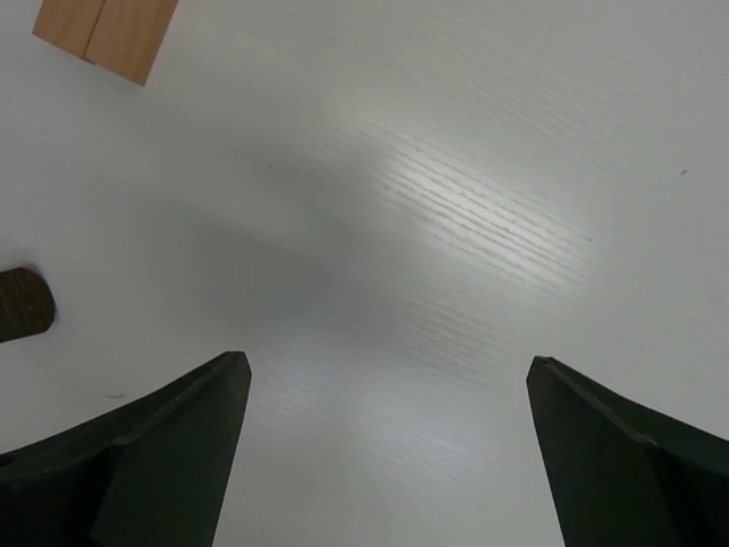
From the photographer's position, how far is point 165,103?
27.5 cm

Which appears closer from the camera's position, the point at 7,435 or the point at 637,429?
the point at 637,429

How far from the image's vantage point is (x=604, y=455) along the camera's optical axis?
0.092 metres

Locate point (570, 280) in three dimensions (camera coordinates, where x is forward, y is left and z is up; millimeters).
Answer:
(292, -117, -4)

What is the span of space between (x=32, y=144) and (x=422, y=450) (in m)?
0.270

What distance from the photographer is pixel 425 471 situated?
0.312m

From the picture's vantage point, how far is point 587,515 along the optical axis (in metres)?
0.100

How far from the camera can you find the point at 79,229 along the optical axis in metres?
0.286

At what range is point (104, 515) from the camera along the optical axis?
7.5cm

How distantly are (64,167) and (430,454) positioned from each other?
257 millimetres

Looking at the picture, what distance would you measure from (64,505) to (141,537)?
0.079 feet

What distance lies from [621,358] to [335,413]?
0.566 ft

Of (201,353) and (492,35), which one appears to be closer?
(492,35)

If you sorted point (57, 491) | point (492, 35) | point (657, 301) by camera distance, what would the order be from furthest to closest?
point (657, 301) > point (492, 35) > point (57, 491)

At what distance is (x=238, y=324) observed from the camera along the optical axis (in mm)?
295

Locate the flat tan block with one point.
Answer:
[109, 12]

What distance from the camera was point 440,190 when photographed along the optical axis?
0.283m

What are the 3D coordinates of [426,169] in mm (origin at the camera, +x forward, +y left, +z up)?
(281, -33, 55)
